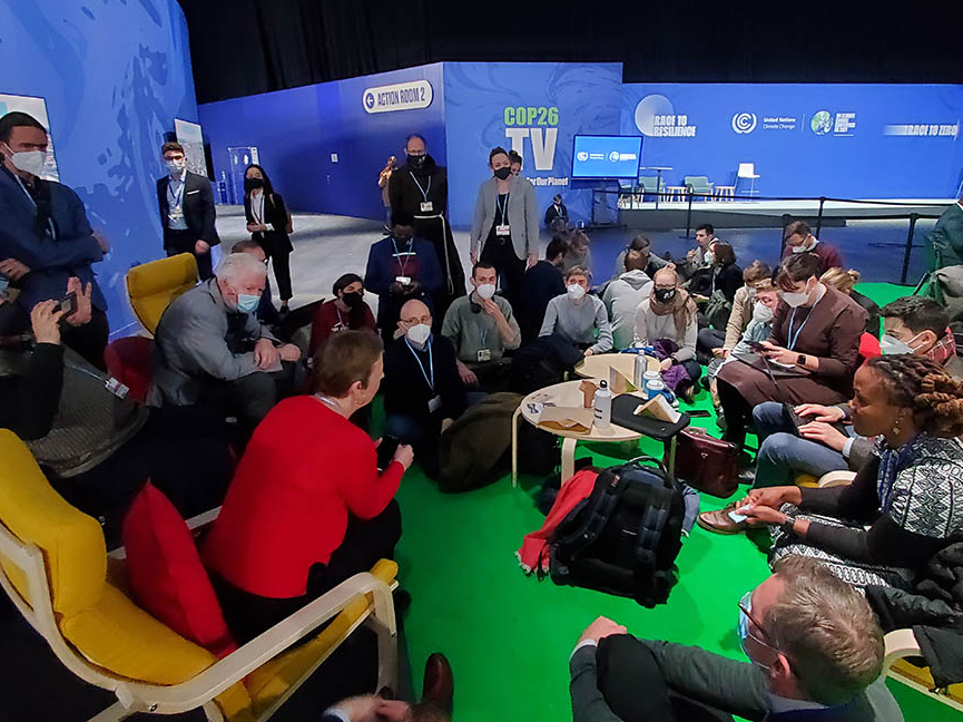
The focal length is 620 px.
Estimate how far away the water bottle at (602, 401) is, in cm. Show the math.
Edges: (603, 380), (600, 427)
Actual span ≈ 24.8 cm
Span in pixels = sqrt((603 - 600)^2 + (427 - 380)^2) = 47 px
Depth = focal length * actual span / span in pixels = 620 * 24.8 / 47 = 327.1 cm
